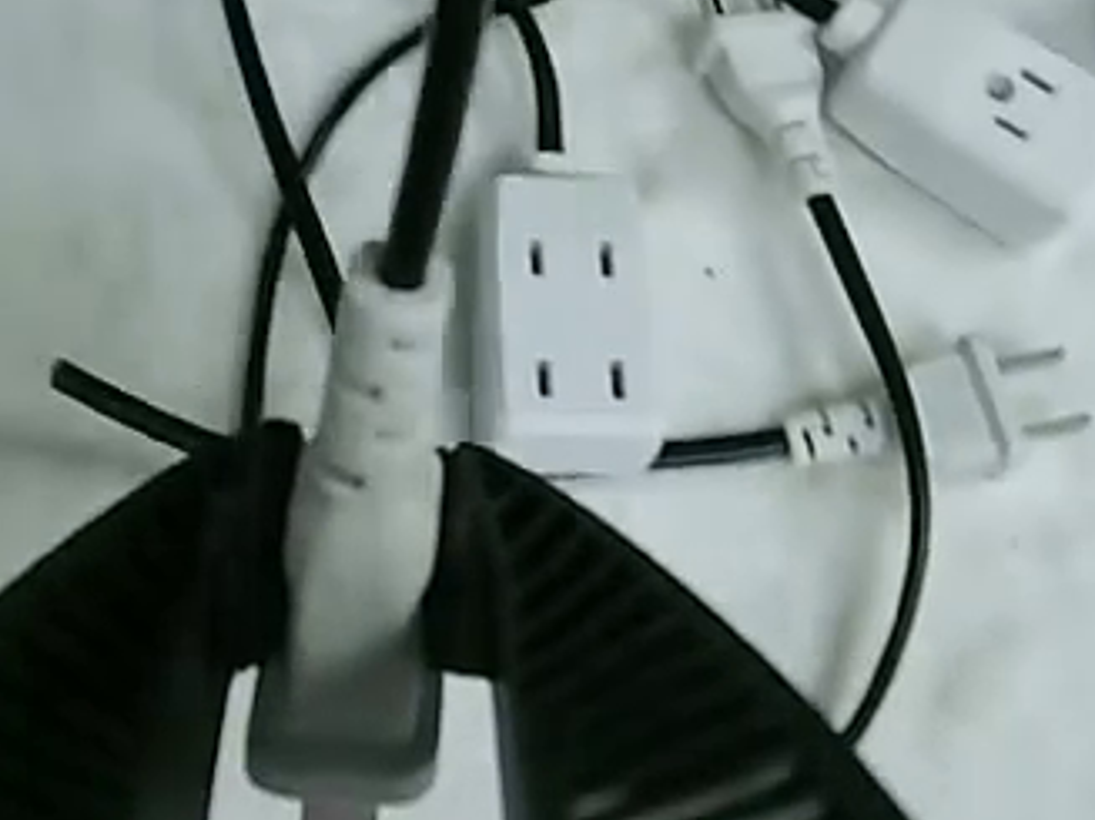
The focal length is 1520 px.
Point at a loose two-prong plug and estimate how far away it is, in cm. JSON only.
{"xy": [969, 399], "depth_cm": 26.0}
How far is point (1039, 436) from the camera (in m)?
0.268
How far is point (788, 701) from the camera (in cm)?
9.8
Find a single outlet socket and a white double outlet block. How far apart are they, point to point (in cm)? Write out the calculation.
Single outlet socket: pixel (986, 118), depth: about 27.3 cm
White double outlet block: pixel (567, 319), depth: about 25.2 cm
Difference in the image plane: about 8.5 cm
Depth difference = 27.3 - 25.2 = 2.1 cm
Straight-line distance = sqrt(difference in the image plane^2 + depth difference^2) = sqrt(8.5^2 + 2.1^2) = 8.8 cm
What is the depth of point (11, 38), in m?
0.291
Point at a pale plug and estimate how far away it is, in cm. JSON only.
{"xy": [343, 634], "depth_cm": 12.3}
